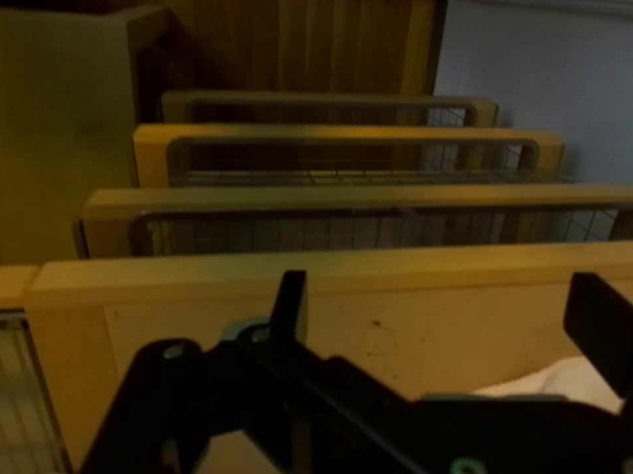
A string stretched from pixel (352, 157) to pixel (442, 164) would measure 137 mm.
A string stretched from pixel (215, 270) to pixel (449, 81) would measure 960 mm.
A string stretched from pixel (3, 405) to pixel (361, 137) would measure 473 mm.
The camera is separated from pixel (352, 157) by 688 mm.
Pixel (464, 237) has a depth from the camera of 470 mm.
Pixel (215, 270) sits 327 mm from the camera.
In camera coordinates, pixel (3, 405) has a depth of 354 mm.
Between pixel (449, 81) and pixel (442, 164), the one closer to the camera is pixel (442, 164).
